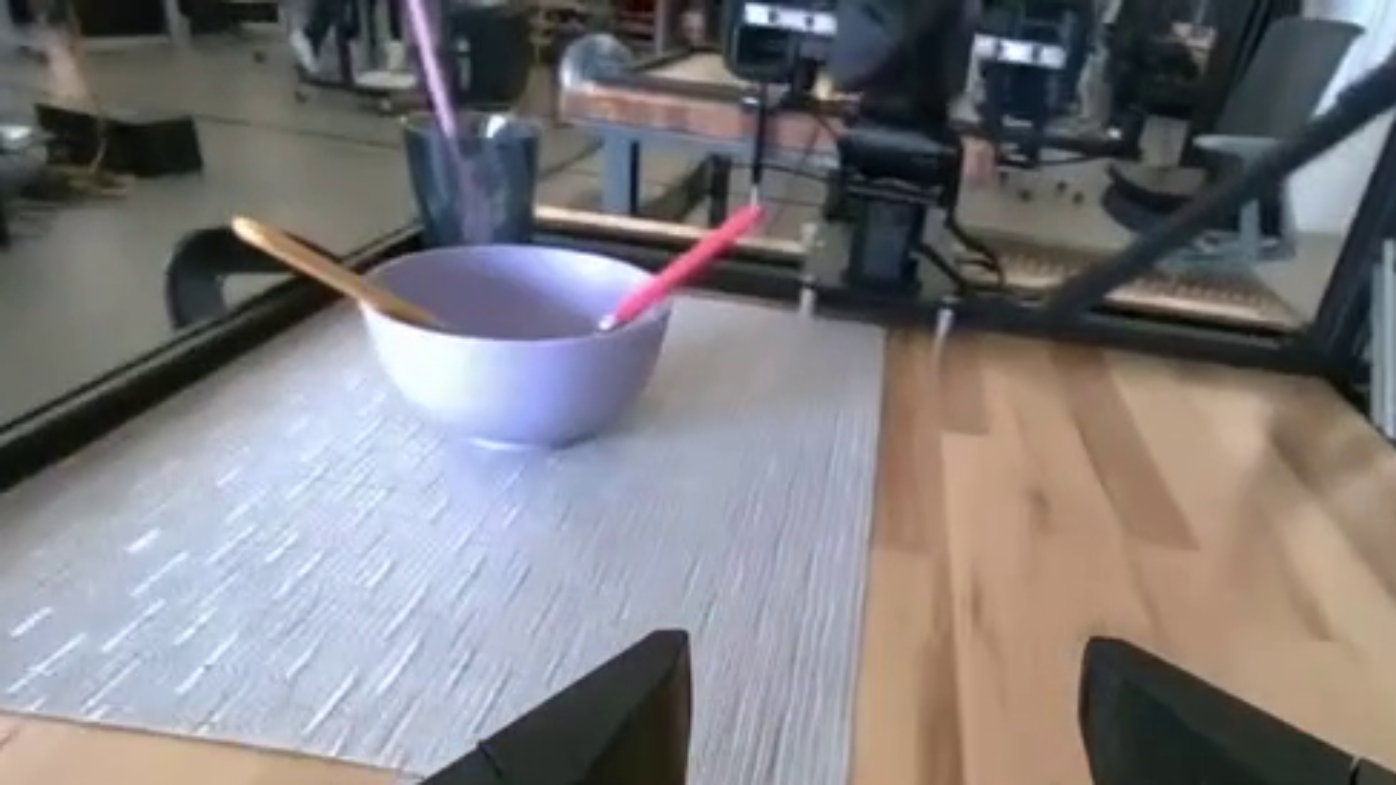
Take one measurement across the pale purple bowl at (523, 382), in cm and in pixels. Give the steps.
True size ≈ 13.2 cm
Opposite edges: (374, 345), (660, 345)
Apparent size = 660 − 374 = 286 px
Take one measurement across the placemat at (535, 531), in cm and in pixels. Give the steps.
True size ≈ 36.4 cm
Opposite edges: (70, 459), (863, 583)
Apparent size = √((863 − 70)² + (583 − 459)²) = 803 px
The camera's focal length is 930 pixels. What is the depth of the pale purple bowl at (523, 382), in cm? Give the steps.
Depth = focal length × true size ÷ apparent size = 930 × 13.2 ÷ 286 = 42.9 cm
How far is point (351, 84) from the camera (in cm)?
483.2
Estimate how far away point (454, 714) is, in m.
0.315
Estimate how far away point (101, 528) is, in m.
0.378
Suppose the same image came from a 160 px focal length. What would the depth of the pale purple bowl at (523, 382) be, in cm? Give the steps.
Depth = focal length × true size ÷ apparent size = 160 × 13.2 ÷ 286 = 7.4 cm
